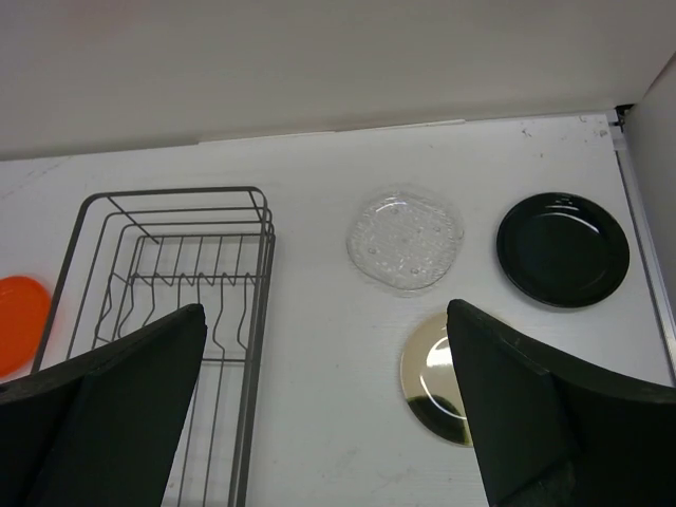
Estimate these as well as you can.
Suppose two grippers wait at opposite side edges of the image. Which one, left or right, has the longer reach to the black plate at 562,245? left
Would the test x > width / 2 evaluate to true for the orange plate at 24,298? no
